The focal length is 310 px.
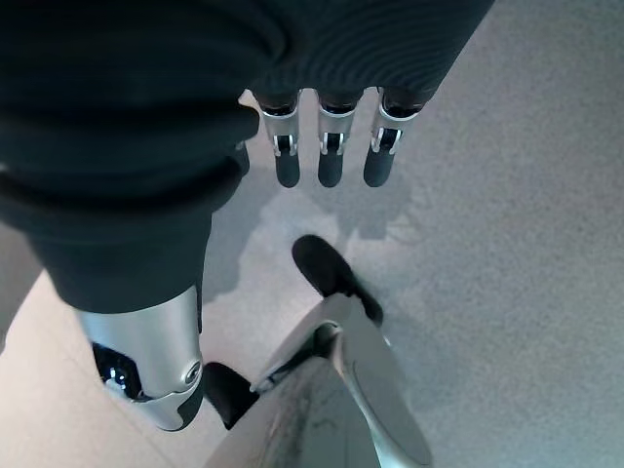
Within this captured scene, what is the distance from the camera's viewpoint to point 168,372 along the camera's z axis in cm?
13.9

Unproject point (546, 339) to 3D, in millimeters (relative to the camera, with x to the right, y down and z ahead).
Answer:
(387, 143, 477)

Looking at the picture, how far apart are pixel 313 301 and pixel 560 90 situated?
50.3 centimetres

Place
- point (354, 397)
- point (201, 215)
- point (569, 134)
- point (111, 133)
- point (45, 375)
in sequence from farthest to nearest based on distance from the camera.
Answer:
point (45, 375), point (569, 134), point (354, 397), point (201, 215), point (111, 133)

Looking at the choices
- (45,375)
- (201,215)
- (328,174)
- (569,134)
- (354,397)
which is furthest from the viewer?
(45,375)

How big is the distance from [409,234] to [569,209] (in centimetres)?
23.2

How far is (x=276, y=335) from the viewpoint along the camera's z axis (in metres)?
0.570

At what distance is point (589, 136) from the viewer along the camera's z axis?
45.2 centimetres

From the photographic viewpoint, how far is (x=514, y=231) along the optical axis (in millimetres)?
480

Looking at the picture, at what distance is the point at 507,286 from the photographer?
0.486m

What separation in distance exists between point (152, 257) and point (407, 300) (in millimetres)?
497

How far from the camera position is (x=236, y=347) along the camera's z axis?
1.930 ft

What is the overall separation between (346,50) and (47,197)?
0.075 m

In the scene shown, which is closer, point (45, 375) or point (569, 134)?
point (569, 134)

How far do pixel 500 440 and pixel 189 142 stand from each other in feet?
2.128

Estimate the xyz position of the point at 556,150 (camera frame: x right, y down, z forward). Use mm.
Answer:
(390, -146, 463)

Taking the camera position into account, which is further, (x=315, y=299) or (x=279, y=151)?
(x=315, y=299)

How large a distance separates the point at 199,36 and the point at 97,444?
0.861 m

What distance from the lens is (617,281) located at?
1.484 feet

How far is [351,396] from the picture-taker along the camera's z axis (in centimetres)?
16.0

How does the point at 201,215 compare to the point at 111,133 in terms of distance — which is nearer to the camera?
the point at 111,133

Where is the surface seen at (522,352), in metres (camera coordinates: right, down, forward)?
(0.355, 0.165, 0.485)

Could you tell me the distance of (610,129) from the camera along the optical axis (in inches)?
17.54
